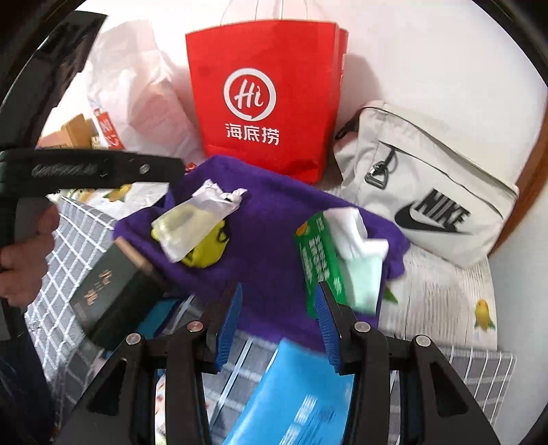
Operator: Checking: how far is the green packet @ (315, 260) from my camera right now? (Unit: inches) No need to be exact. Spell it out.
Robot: Ten inches
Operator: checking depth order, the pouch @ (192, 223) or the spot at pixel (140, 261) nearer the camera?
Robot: The spot at pixel (140, 261)
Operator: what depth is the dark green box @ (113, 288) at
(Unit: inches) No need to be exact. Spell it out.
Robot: Seven inches
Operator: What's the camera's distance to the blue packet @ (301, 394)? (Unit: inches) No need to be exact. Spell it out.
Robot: Five inches
